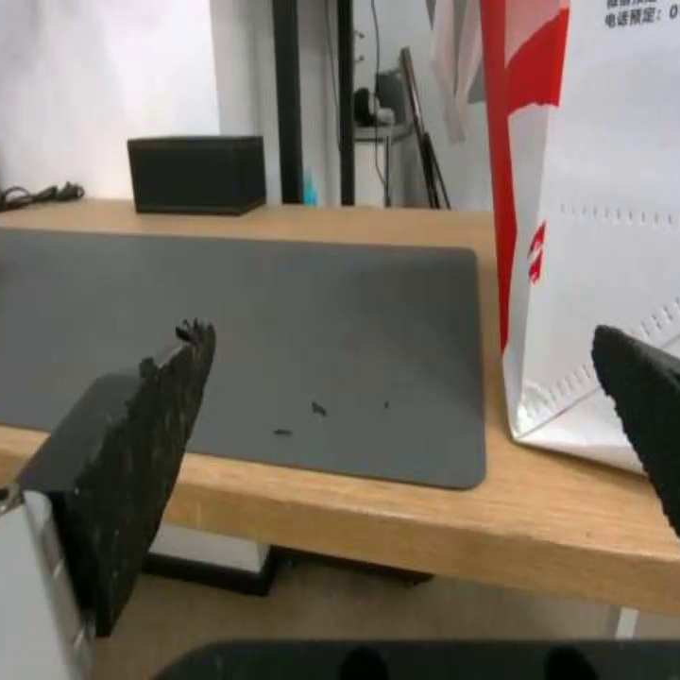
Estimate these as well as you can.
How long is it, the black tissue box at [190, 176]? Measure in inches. A ruler laid along the black tissue box at [190, 176] would read about 9.0 in.
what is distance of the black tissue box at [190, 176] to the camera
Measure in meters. The camera is separated from the black tissue box at [190, 176] by 0.783 m.
